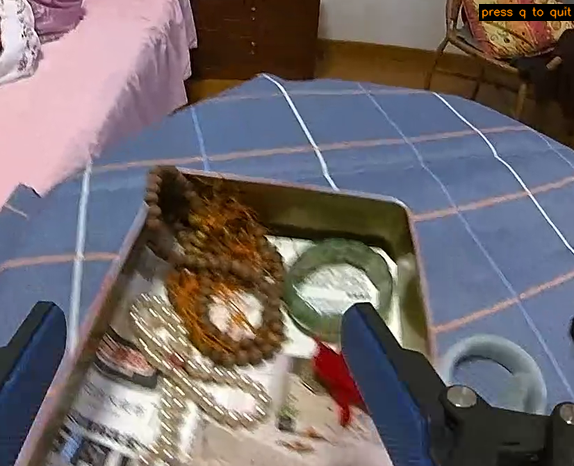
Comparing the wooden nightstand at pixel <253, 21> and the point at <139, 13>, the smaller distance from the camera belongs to the point at <139, 13>.
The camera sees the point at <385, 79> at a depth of 192.0 cm.
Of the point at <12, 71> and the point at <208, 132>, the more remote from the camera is the point at <12, 71>.
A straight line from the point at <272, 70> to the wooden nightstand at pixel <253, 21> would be 23.6 cm long.
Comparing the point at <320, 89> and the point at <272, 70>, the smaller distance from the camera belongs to the point at <320, 89>.
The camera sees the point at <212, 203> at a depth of 25.2 cm.
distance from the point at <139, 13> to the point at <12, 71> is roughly 52.4 cm
